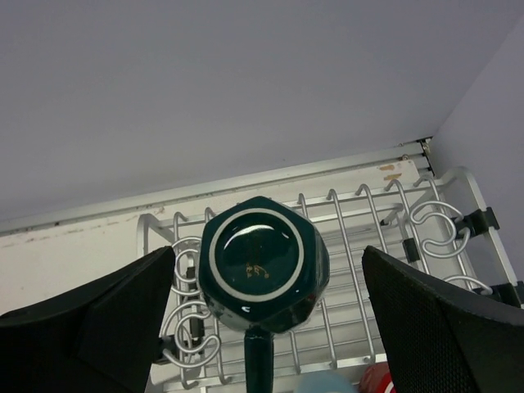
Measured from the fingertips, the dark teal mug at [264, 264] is 0.014 metres away.
